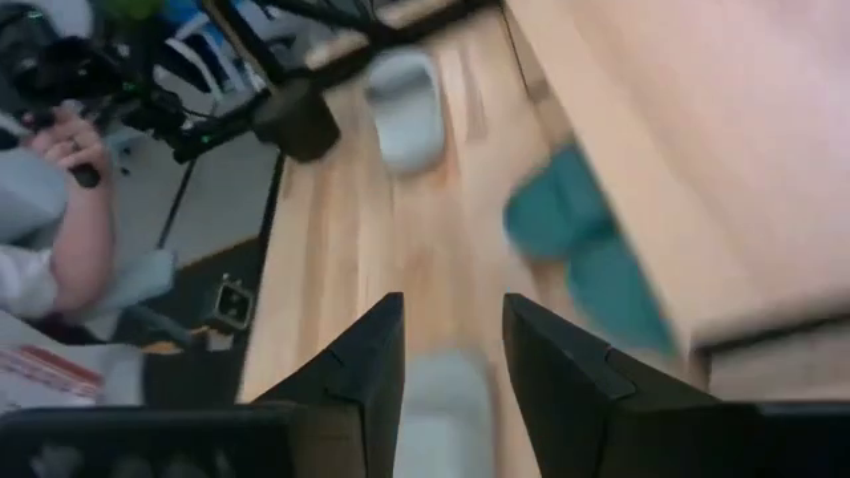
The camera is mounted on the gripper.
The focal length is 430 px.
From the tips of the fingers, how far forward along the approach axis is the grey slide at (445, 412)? Approx. 145 millimeters
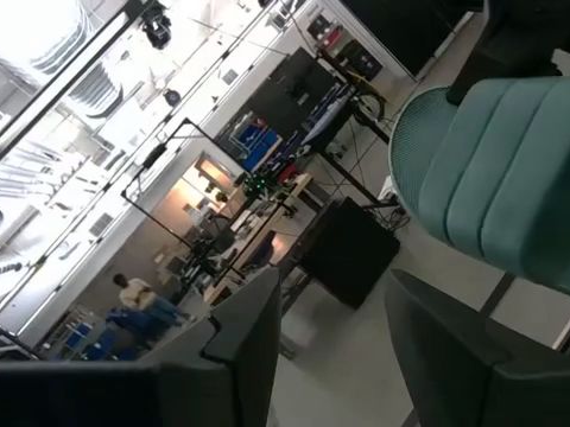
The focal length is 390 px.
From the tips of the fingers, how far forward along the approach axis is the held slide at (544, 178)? Approx. 70 millimeters
